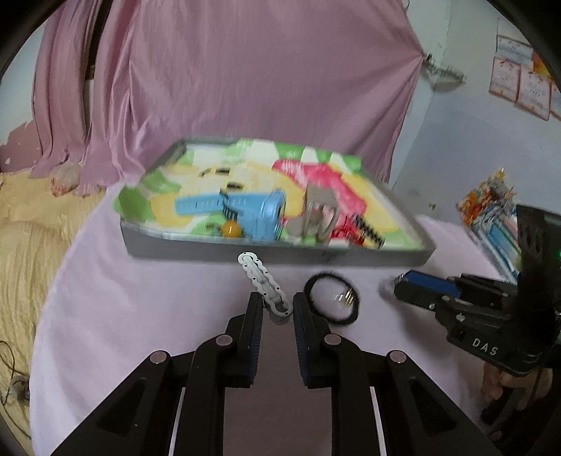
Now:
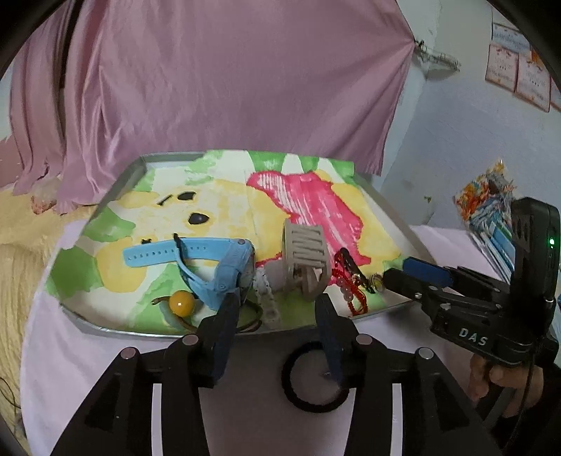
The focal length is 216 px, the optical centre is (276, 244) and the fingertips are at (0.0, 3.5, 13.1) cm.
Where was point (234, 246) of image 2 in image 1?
[273, 193]
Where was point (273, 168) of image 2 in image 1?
[294, 157]
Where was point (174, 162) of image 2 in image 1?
[211, 146]
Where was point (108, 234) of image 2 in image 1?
[159, 188]
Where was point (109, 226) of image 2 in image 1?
[160, 182]
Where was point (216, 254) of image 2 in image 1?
[253, 206]
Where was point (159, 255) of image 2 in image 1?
[205, 205]
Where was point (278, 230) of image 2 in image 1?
[299, 200]
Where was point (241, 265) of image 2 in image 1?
[279, 204]
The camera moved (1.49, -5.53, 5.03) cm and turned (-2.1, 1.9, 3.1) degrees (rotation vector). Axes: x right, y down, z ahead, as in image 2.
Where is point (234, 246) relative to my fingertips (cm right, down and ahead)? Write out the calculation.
Match in image 1: (273, 193)
Lens distortion: small
With the camera's turn undone = (273, 193) rotated by (2.1, -1.9, -3.1) degrees = (263, 185)
Disparity in y = 185 - 246 = -61 px
Pixels from centre = 185 - 244 = -59 px
Depth = (focal length * move down - pixels from centre * move ahead) / disparity = (216 * (-5.53) - (-59) * 5.03) / (-61) = (-1194.48 - (-296.77)) / (-61) = -897.71 / (-61) = 14.7 cm
Right of the camera = (x - centre x) * depth / focal length = (234 - 276) * 14.7 / 216 = -2.9 cm
Down from the camera = (y - centre y) * depth / focal length = (246 - 244) * 14.7 / 216 = 0.1 cm
Offset = (right, down, depth) - fingertips = (-2.9, 0.1, 14.7) - (0.0, 3.5, 13.1) = (-2.9, -3.4, 1.6) cm
Would closing now pinch that exact spot? no
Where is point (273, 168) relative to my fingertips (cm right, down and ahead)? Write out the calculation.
Match in image 1: (294, 157)
Lens distortion: too large to triangulate
Estimated depth ≈ 30.0 cm
Right of the camera ≈ -0.5 cm
Down from the camera ≈ -11.0 cm
Offset = (right, down, depth) - fingertips = (-0.5, -11.0, 30.0) - (0.0, 3.5, 13.1) = (-0.5, -14.5, 16.9) cm
Would closing now pinch that exact spot? no
